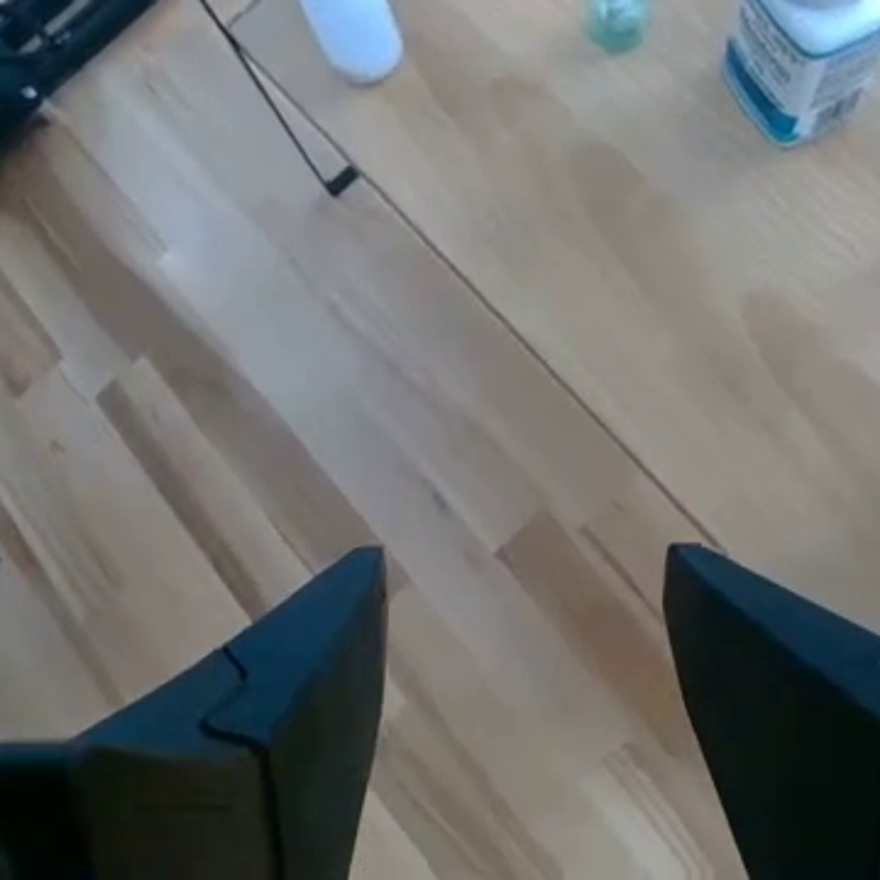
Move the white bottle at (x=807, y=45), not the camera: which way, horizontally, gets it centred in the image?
left
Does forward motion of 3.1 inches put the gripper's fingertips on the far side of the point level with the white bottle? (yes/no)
no
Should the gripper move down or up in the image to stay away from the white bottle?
down
